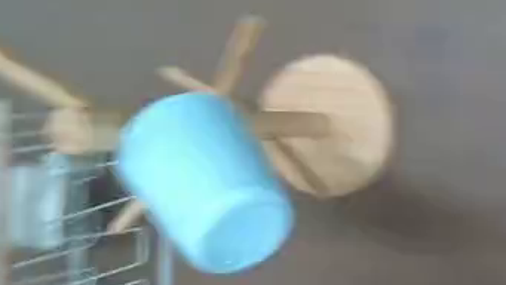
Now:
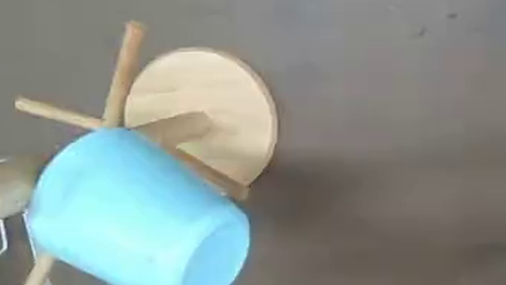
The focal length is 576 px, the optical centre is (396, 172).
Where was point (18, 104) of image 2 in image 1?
[164, 69]
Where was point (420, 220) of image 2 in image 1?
out of view
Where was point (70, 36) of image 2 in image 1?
[242, 25]
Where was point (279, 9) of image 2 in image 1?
[421, 36]
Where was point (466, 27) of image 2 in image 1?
out of view
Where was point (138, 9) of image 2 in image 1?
[301, 13]
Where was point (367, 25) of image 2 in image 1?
[501, 68]
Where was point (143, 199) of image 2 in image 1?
[202, 168]
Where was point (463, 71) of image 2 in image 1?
out of view
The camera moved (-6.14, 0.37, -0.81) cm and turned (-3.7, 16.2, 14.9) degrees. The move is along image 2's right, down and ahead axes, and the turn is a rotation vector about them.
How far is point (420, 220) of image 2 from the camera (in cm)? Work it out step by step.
Match in image 1: out of view, so can't triangulate
Depth ≈ 61.0 cm
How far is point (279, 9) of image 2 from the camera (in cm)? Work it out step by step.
Match in image 1: (421, 36)
Lens distortion: small
Without the rotation = (421, 36) rotated by (3.7, -16.2, -14.9) degrees = (213, 10)
Parallax in x = 213 - 279 = -66 px
Pixels from centre = 213 - 396 = -183 px
Depth = (focal length · move right - pixels from centre · move ahead) / parallax = (576 · (-6.14) - (-183) · (-0.81)) / (-66) = (-3536.64 - 148.23) / (-66) = -3684.87 / (-66) = 55.8 cm
